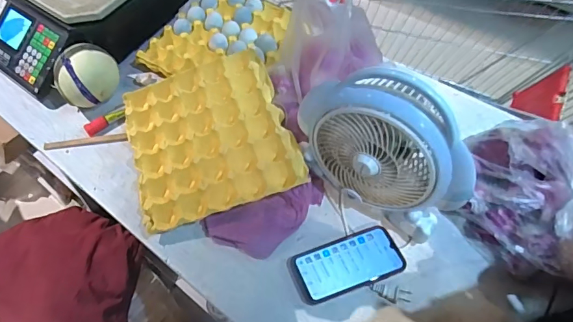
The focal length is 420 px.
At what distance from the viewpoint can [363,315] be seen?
66.8 centimetres

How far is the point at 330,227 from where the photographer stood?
0.735m

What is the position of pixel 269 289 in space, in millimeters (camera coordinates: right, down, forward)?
(-31, 202, 679)

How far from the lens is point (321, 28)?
67.2 centimetres

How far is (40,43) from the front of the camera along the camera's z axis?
786 millimetres

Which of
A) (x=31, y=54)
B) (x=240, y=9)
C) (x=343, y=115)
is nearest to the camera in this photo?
(x=343, y=115)

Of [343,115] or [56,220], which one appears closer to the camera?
[343,115]

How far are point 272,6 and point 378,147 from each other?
1.523 feet

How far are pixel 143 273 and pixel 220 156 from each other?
1.317 ft

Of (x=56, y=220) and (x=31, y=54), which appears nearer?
(x=31, y=54)

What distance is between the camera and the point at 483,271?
710mm

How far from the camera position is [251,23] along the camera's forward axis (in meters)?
0.913

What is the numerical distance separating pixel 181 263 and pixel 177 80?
338 mm

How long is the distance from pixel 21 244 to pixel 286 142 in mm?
639

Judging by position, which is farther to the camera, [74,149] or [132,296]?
[132,296]

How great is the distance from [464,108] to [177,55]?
1.885 feet

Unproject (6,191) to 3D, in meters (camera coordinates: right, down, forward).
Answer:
(-1.114, 0.126, 1.518)

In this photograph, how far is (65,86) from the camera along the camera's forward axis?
2.435ft

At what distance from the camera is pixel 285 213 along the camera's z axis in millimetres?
725

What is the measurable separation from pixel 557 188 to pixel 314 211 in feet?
1.152

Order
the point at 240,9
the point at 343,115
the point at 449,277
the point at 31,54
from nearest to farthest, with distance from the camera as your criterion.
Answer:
the point at 343,115 < the point at 449,277 < the point at 31,54 < the point at 240,9

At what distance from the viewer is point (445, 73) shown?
133.8 cm

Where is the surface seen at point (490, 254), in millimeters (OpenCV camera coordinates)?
(301, 141, 720)
